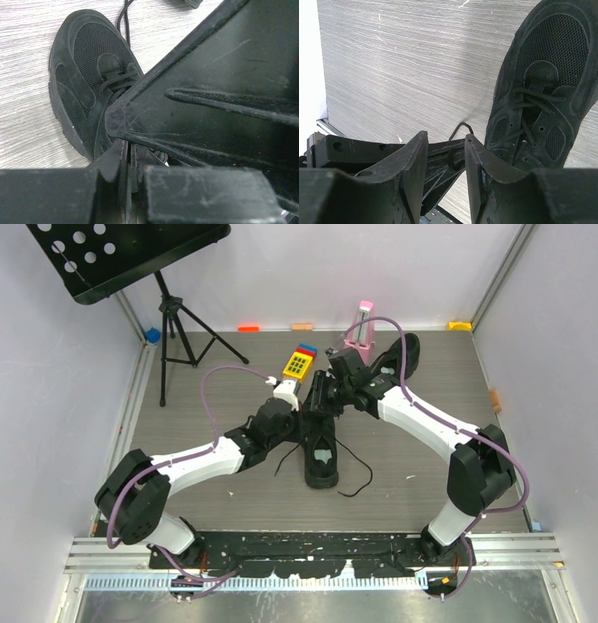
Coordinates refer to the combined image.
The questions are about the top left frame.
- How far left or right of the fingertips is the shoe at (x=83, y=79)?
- 0.043 metres left.
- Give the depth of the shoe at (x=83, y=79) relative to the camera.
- 0.196 metres.
